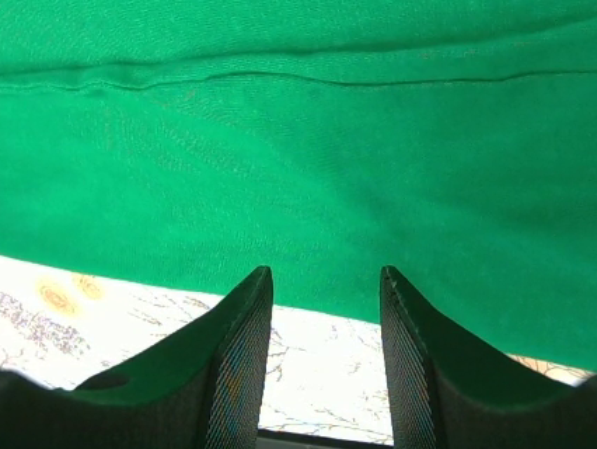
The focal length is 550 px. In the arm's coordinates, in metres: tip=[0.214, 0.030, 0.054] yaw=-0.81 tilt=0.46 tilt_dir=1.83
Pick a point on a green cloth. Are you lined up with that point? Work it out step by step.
Green cloth: at (489, 79)
Spot straight below the gripper: (380, 187)
Gap right in the image ≈ 0.029 m
Gap up in the image ≈ 0.043 m
Image right, in the arm's axes = (cos(yaw), sin(yaw)) = (cos(-0.81), sin(-0.81)) = (0.689, -0.724)
Image up, in the arm's axes = (-sin(yaw), cos(yaw)) = (0.724, 0.689)
Move = gap right × image right + gap up × image up = 0.029 × (0.689, -0.724) + 0.043 × (0.724, 0.689) = (0.051, 0.009) m
Target = tip + move = (0.214, 0.030) + (0.051, 0.009) = (0.265, 0.039) m
Distance to move = √(0.051² + 0.009²) = 0.052 m
Lined up (within 0.02 m)? 0.052 ≥ 0.02, so no
